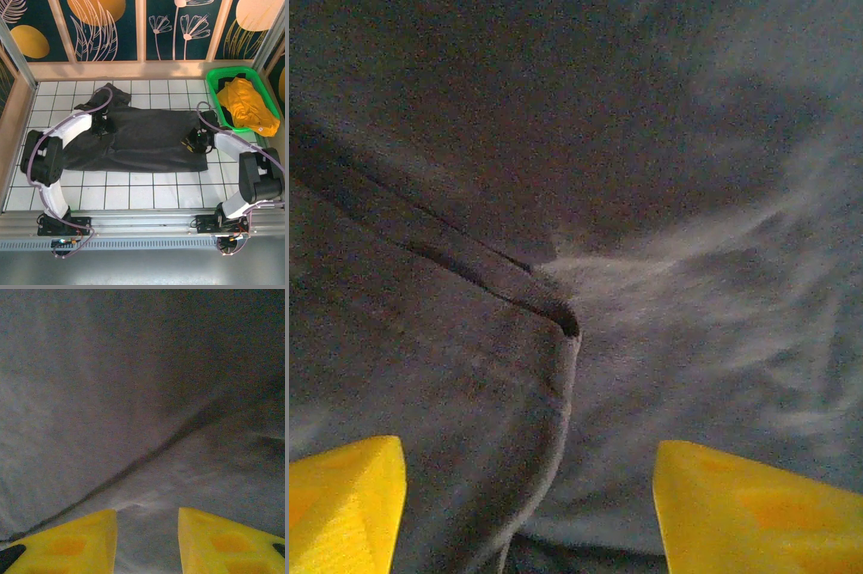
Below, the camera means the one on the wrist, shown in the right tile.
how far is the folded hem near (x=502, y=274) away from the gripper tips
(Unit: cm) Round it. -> 6cm
